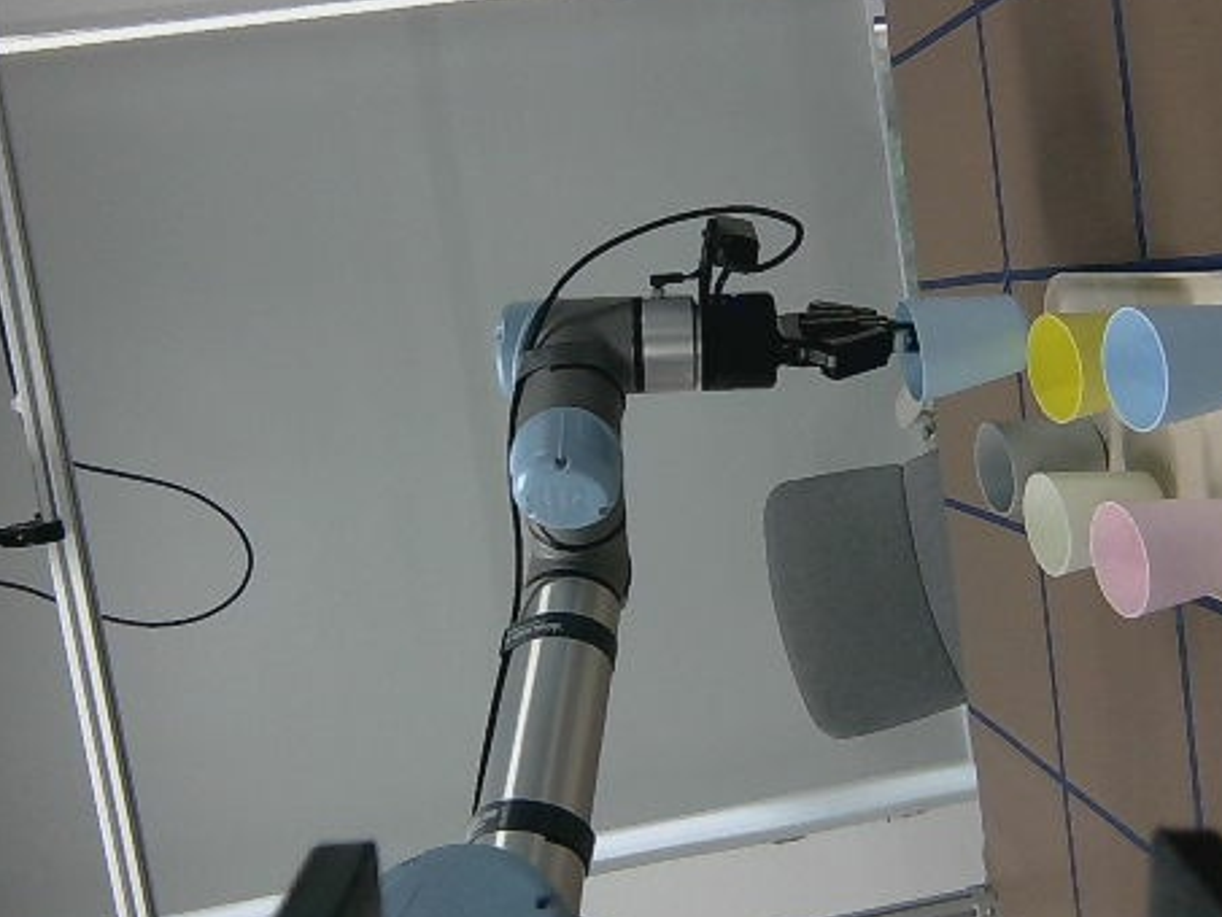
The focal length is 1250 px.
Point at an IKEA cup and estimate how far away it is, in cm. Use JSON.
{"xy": [1177, 360], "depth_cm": 72.8}
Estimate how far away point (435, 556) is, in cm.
249.5
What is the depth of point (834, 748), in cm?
256.4
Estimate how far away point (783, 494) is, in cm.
210.6
